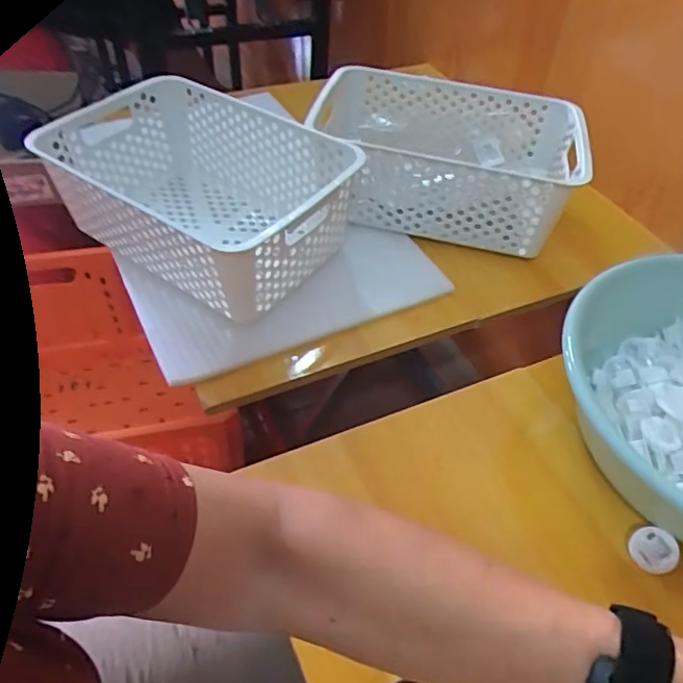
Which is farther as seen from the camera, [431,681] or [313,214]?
[313,214]

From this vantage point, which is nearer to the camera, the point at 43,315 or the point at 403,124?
the point at 403,124

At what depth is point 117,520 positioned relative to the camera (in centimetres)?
24.0

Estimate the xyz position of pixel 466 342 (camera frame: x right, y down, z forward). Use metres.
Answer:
(0.250, 0.001, 1.160)

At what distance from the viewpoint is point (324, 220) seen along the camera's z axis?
56.3cm

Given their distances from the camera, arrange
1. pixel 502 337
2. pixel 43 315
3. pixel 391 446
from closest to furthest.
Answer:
pixel 391 446
pixel 43 315
pixel 502 337

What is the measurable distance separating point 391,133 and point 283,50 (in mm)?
911

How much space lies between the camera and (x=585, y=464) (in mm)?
505

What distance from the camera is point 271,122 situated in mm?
612

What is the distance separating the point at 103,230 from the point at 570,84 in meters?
0.84

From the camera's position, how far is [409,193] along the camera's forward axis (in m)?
0.65

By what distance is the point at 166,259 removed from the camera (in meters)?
0.56

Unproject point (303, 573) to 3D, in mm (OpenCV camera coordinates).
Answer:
(-18, 109, 275)

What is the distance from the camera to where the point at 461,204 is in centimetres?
64.2

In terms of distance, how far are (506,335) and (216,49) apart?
2.563ft

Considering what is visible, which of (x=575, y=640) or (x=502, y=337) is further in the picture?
(x=502, y=337)

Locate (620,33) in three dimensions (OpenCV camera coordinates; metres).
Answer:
(0.419, -0.463, 0.877)

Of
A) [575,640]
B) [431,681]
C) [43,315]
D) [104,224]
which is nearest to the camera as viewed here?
[575,640]

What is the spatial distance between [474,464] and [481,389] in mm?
70

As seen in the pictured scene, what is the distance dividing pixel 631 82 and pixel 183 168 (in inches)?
28.92

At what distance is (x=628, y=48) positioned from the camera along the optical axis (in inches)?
35.21

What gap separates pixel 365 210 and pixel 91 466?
49.1cm

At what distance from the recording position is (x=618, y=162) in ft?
3.53
